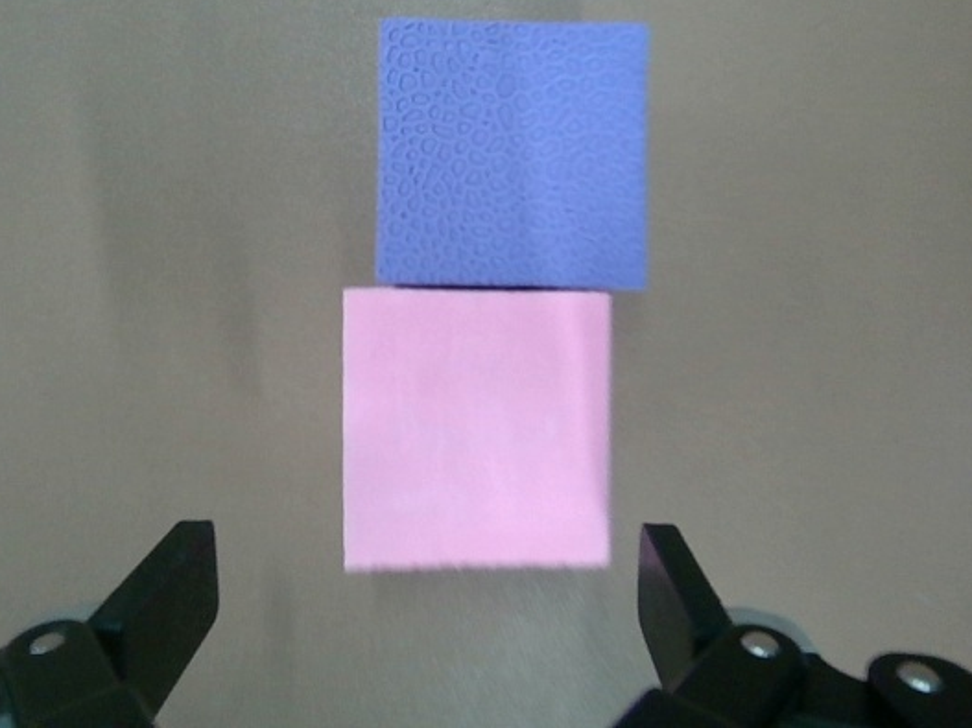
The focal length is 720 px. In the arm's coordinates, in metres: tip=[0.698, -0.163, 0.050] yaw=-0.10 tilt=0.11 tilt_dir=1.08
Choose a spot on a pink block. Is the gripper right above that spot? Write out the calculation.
Pink block: pixel (476, 391)
Going straight down, the gripper lands at: (427, 563)
Error right in the image ≈ 0.012 m
Error up in the image ≈ 0.040 m
Image right, in the arm's axes = (cos(yaw), sin(yaw)) = (cos(-0.10), sin(-0.10)) = (0.995, -0.100)
Image up, in the arm's axes = (-sin(yaw), cos(yaw)) = (0.100, 0.995)
Move = error right × image right + error up × image up = 0.012 × (0.995, -0.100) + 0.040 × (0.100, 0.995) = (0.016, 0.039) m
Target = tip + move = (0.698, -0.163) + (0.016, 0.039) = (0.714, -0.124) m
Distance to move = √(0.016² + 0.039²) = 0.042 m
Lined up (within 0.02 m)? 0.042 ≥ 0.02, so no
